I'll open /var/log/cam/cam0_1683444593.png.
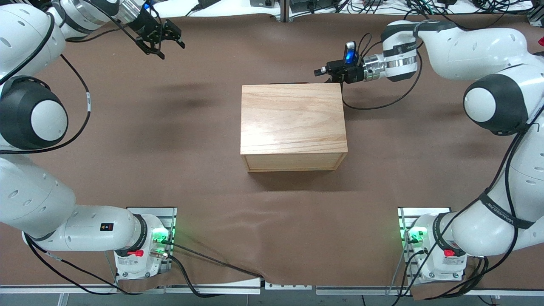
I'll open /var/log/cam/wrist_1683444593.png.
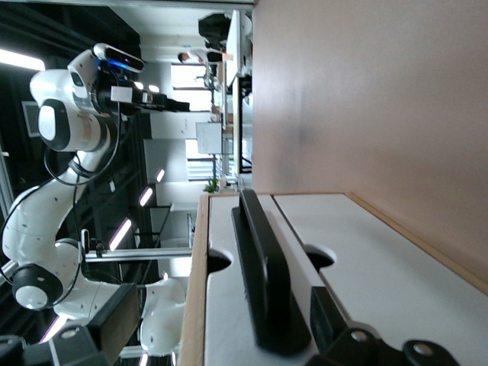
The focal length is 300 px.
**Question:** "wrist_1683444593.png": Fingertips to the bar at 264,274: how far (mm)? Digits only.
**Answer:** 24

